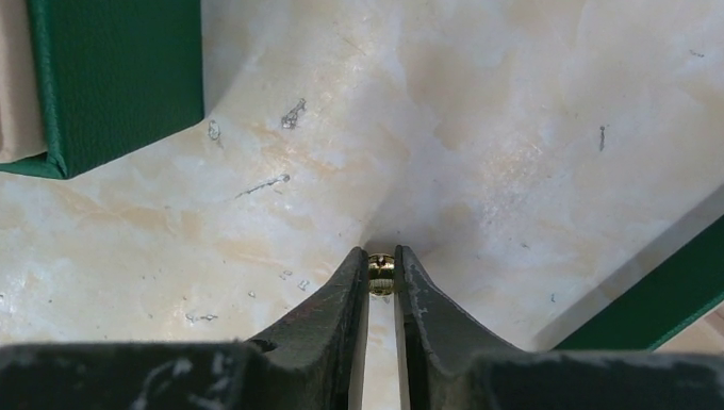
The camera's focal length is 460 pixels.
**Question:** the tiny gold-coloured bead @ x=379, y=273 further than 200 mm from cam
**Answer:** No.

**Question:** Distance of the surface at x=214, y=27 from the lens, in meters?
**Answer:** About 0.132 m from the camera.

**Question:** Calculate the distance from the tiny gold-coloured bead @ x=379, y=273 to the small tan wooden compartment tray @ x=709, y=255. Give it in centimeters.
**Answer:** Straight line: 9.9 cm.

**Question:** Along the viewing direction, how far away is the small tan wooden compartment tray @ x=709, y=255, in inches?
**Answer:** Somewhere near 5.0 in.

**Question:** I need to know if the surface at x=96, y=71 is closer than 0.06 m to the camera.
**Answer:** No.

